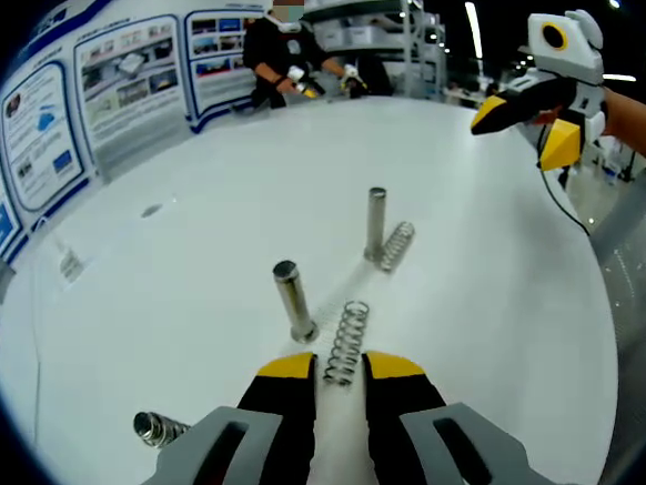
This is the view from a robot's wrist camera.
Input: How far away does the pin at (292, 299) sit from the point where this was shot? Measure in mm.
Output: 108
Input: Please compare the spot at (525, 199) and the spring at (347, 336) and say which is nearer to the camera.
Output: spring at (347, 336)
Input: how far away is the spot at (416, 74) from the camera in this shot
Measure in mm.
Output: 2111
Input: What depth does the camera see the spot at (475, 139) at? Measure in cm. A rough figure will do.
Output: 48
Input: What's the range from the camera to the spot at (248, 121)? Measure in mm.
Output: 805
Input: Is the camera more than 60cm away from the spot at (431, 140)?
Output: no
